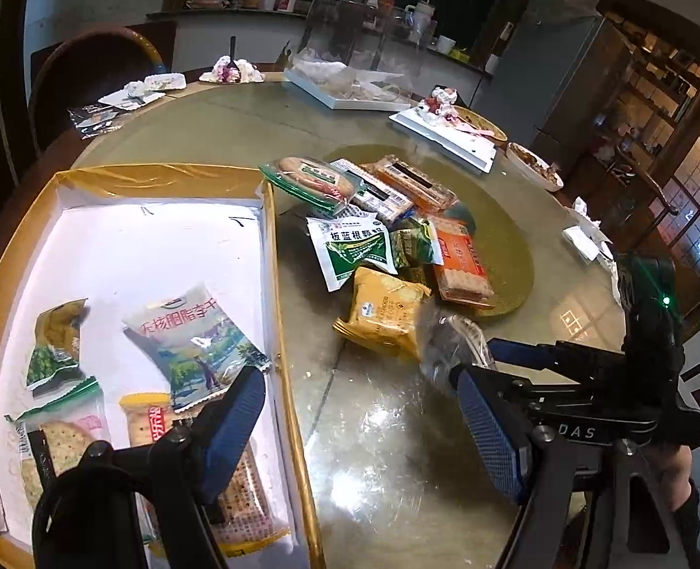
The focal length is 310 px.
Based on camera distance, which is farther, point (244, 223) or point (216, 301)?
point (244, 223)

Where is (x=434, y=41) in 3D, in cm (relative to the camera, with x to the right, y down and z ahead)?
(45.9, -136.4, 133.1)

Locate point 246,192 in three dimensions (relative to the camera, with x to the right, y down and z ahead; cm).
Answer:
(-9.6, -8.5, 27.1)

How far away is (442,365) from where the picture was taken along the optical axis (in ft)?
0.661

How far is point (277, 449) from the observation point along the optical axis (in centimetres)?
16.1

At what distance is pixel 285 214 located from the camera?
0.341 metres

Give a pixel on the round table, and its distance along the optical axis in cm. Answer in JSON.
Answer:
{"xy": [396, 451], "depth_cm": 21.8}

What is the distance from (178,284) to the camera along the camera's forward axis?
0.694 feet

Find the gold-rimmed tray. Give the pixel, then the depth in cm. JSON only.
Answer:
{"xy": [246, 272], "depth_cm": 23.8}

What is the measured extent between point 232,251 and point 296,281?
0.070 meters

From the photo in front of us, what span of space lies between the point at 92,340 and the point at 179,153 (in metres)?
0.300

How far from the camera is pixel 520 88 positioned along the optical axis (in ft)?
4.376

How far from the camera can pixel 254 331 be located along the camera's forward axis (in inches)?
8.21

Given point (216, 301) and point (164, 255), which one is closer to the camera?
point (216, 301)

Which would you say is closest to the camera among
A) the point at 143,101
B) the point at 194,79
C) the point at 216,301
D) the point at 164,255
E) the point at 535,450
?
the point at 535,450

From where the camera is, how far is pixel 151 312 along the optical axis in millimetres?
168

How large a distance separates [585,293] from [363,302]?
45.9 cm

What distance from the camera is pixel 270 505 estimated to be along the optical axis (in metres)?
0.134

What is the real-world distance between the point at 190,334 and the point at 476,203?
1.434 feet
